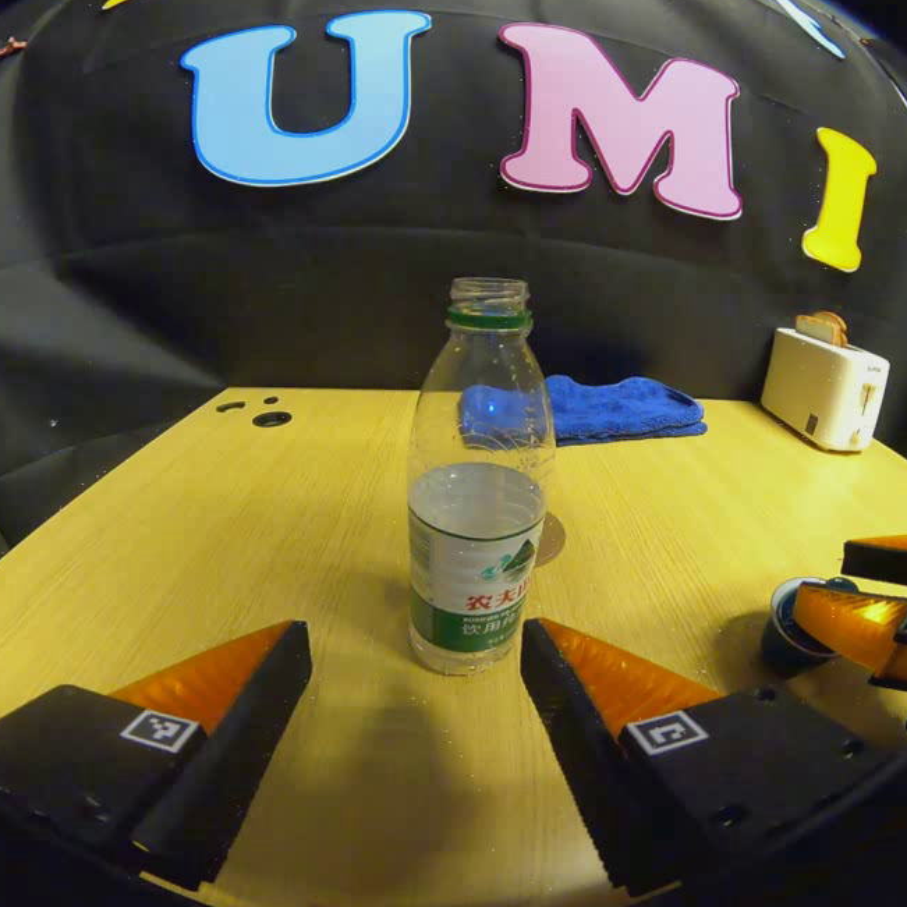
The width of the bottle is 5.5 centimeters.
The bottle is at a depth of 16.2 centimeters.
